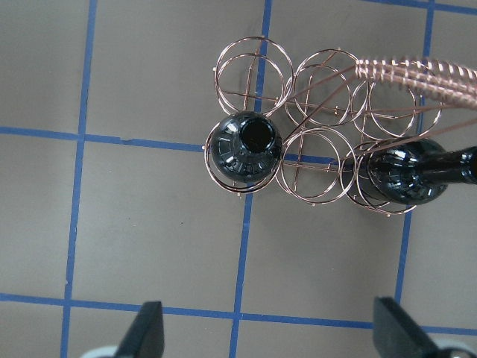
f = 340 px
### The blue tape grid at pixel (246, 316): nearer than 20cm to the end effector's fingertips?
No.

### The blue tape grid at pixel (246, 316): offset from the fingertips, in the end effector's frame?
0.004m left, 0.175m down, 0.332m forward.

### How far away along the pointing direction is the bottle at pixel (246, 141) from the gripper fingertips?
About 0.089m.

